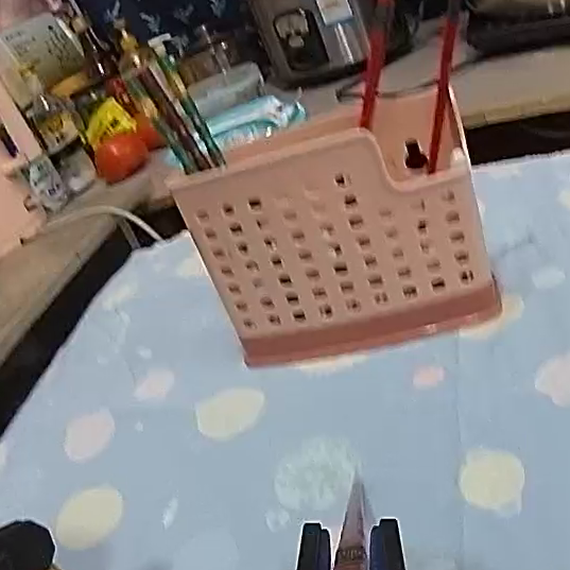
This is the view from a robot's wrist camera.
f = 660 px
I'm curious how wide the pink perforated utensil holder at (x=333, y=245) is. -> 17.9cm
